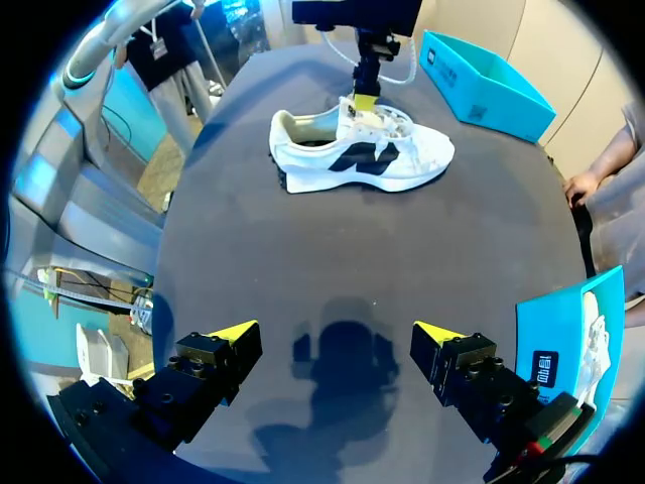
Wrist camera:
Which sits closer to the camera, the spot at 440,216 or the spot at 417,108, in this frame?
spot at 440,216

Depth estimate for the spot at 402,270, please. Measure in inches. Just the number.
10.9

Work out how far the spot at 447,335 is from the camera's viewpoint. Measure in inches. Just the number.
3.5

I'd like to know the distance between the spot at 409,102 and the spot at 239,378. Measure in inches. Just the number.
21.9

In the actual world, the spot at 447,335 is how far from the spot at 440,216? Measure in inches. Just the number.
10.0

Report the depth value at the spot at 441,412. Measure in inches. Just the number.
8.2

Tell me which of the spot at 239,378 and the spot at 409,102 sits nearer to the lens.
spot at 239,378

